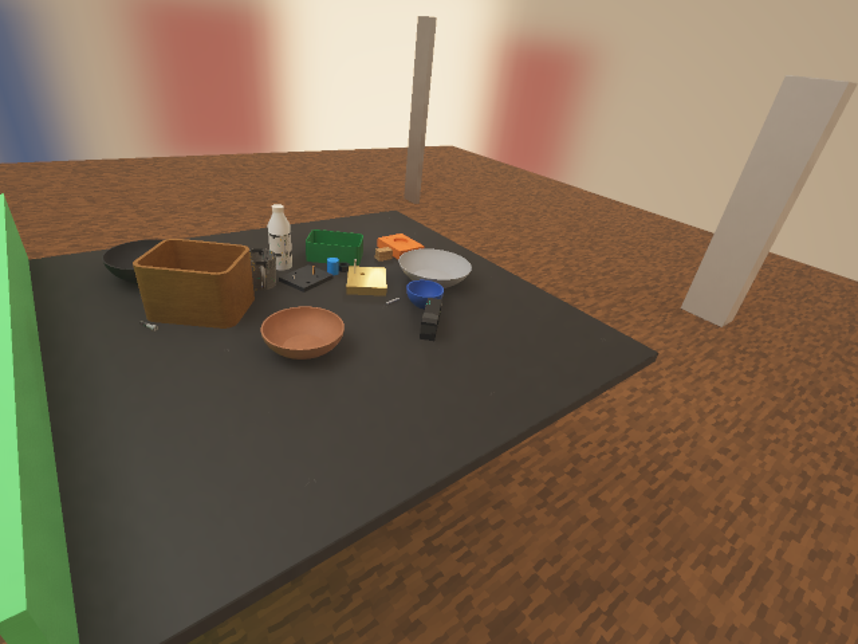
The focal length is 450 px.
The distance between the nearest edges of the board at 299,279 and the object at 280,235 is 3.8 cm.
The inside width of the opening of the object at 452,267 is 20.6 cm.
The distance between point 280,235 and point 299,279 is 13.3 cm.
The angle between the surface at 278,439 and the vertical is 90 deg.
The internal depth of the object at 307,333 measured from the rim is 4.9 cm.
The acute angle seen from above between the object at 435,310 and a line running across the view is 83 deg.
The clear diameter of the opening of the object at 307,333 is 16.1 cm.
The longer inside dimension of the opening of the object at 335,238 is 15.4 cm.
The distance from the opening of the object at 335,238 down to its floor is 5.8 cm.
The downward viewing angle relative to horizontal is 31 deg.
